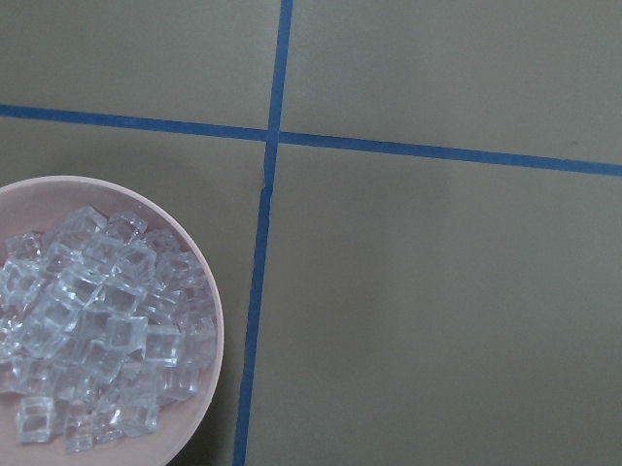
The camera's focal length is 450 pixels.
Input: Range to the surface at (308,420)?
Output: 37.1 cm.
Input: Tell me if the surface at (338,30) is nearer to the camera than 20 cm.
Output: no
Input: How far into the scene is the surface at (436,53), counting from the camera?
Output: Estimated at 39.2 cm.
Input: Estimate the distance between the camera and the surface at (70,248).
Output: 32.3 cm from the camera.
Input: So how far away from us is the surface at (242,407) in this picture?
Output: Estimated at 37.0 cm.
Input: How far away does the surface at (551,298) sit from the point where this was shot?
Output: Looks like 38.2 cm.
Input: how far the surface at (502,399) from the surface at (242,407)
Output: They're about 21.7 cm apart.
Input: What distance separates the surface at (502,399) from the camera?
Output: I'd say 37.5 cm.
